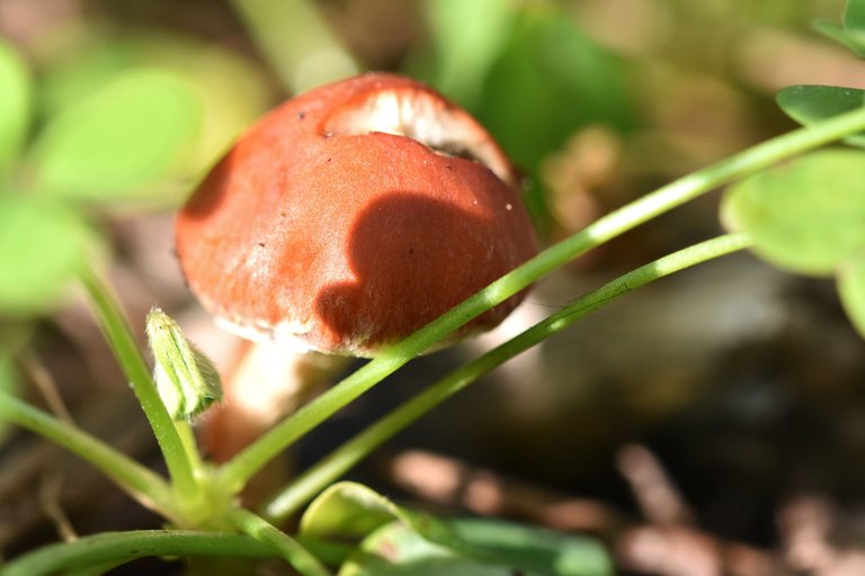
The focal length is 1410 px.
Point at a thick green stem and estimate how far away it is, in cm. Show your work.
Position in the image: (484, 366)
Endpoints: (268, 504), (741, 234)
Apparent size = √((741 − 268)² + (504 − 234)²) = 545 px
Real size ≈ 4.3 cm
Depth = focal length × real size ÷ apparent size = 1410 × 4.3 ÷ 545 = 11.1 cm
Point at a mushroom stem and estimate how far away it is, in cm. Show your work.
Position in the image: (264, 394)
Endpoints: (202, 443), (315, 352)
Apparent size = √((315 − 202)² + (443 − 352)²) = 145 px
Real size ≈ 1.3 cm
Depth = focal length × real size ÷ apparent size = 1410 × 1.3 ÷ 145 = 12.6 cm
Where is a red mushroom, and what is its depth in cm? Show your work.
Position in the image: (353, 218)
Endpoints: (180, 259), (515, 181)
Apparent size = √((515 − 180)² + (259 − 181)²) = 344 px
Real size ≈ 2.6 cm
Depth = focal length × real size ÷ apparent size = 1410 × 2.6 ÷ 344 = 10.7 cm
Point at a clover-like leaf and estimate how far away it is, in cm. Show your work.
Position in the image: (118, 138)
Endpoints: (36, 186), (196, 96)
Apparent size = √((196 − 36)² + (186 − 96)²) = 184 px
Real size ≈ 1.7 cm
Depth = focal length × real size ÷ apparent size = 1410 × 1.7 ÷ 184 = 13.0 cm
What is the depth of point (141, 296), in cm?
17.7
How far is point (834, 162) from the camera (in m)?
0.10
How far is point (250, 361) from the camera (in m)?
0.13
